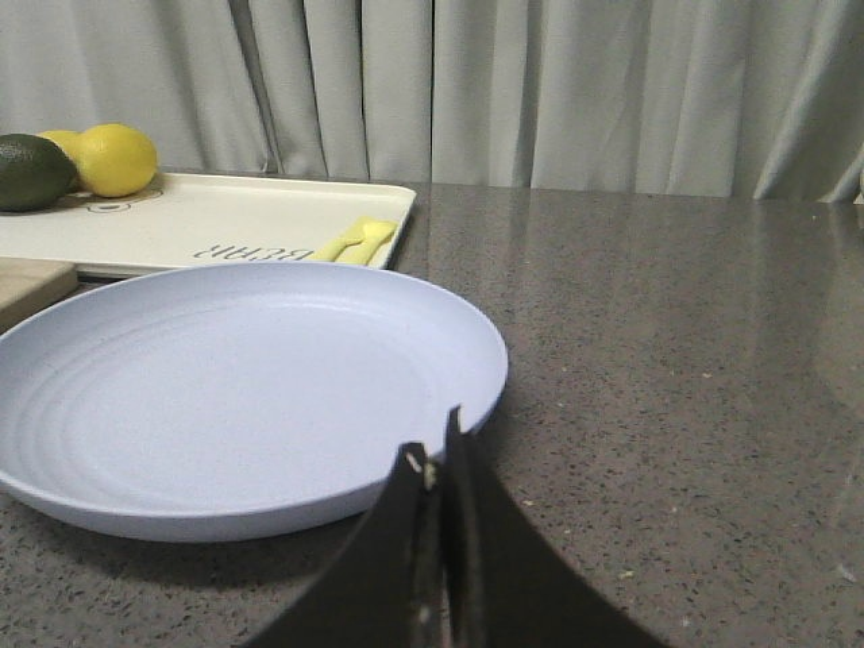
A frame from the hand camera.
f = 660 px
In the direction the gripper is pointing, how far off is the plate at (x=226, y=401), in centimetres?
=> 17.4 centimetres
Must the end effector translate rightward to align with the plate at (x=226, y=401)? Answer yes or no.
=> no
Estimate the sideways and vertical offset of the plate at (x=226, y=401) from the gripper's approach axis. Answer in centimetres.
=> left 9.7 centimetres, down 7.7 centimetres
